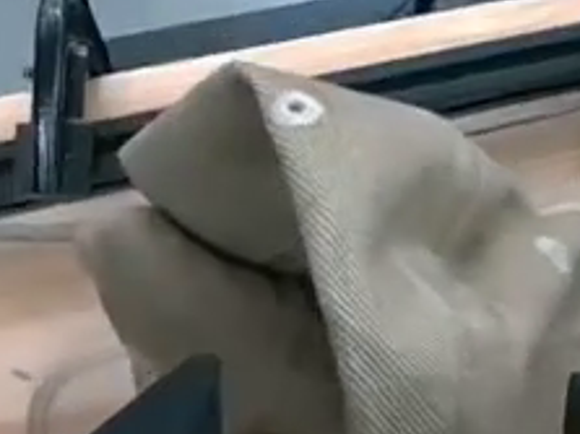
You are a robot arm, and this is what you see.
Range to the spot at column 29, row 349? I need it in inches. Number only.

11.8

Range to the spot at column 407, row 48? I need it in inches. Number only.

13.4

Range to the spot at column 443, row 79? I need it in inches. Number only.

13.2

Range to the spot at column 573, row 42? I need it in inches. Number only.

13.5

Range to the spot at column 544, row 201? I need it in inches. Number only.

12.8

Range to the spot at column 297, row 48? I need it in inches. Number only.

13.3

